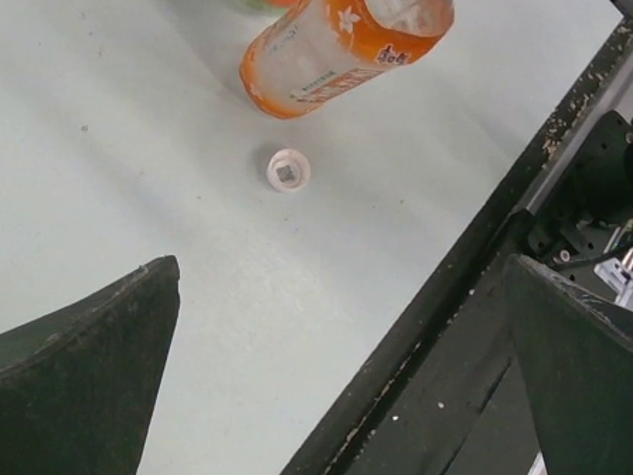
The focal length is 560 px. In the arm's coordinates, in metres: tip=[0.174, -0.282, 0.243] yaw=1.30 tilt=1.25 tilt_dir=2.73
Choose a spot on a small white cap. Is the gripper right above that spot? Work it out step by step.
Small white cap: pixel (288, 169)
Where the gripper would land: (206, 348)
Error right in the image ≈ 0.048 m
Error up in the image ≈ 0.129 m
Image right, in the arm's axes = (cos(yaw), sin(yaw)) = (cos(1.30), sin(1.30)) = (0.267, 0.964)
Image up, in the arm's axes = (-sin(yaw), cos(yaw)) = (-0.964, 0.267)
Move = error right · image right + error up · image up = 0.048 · (0.267, 0.964) + 0.129 · (-0.964, 0.267) = (-0.112, 0.081) m
Target = tip + move = (0.174, -0.282) + (-0.112, 0.081) = (0.062, -0.201) m
Length of the move = √((-0.112)² + 0.081²) = 0.138 m
Lined up (within 0.02 m)? 0.138 ≥ 0.02, so no
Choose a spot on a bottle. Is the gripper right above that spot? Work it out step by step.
Bottle: pixel (378, 10)
Where the gripper would land: (206, 348)
Error right in the image ≈ 0.045 m
Error up in the image ≈ 0.145 m
Image right, in the arm's axes = (cos(yaw), sin(yaw)) = (cos(1.30), sin(1.30)) = (0.267, 0.964)
Image up, in the arm's axes = (-sin(yaw), cos(yaw)) = (-0.964, 0.267)
Move = error right · image right + error up · image up = 0.045 · (0.267, 0.964) + 0.145 · (-0.964, 0.267) = (-0.128, 0.082) m
Target = tip + move = (0.174, -0.282) + (-0.128, 0.082) = (0.046, -0.200) m
Length of the move = √((-0.128)² + 0.082²) = 0.152 m
Lined up (within 0.02 m)? 0.152 ≥ 0.02, so no
